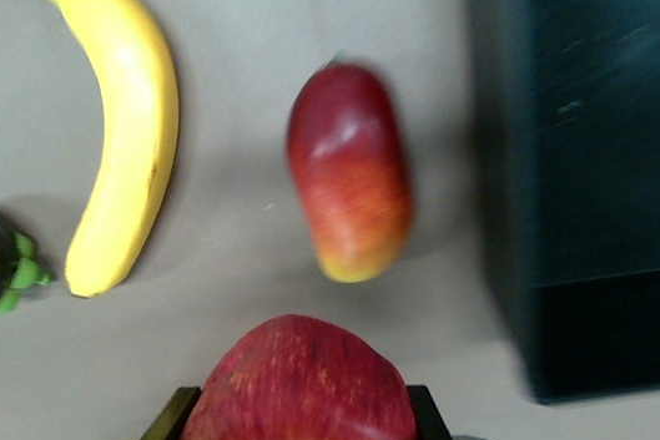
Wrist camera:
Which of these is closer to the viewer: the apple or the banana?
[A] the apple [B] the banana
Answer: [A]
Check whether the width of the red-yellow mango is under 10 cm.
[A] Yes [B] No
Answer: [A]
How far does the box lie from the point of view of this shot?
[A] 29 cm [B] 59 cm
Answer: [A]
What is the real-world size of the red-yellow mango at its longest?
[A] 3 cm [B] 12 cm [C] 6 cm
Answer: [B]
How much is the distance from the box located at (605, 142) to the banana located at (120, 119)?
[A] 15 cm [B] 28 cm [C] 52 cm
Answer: [B]
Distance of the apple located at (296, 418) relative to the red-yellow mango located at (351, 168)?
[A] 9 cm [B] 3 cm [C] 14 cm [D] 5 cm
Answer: [C]
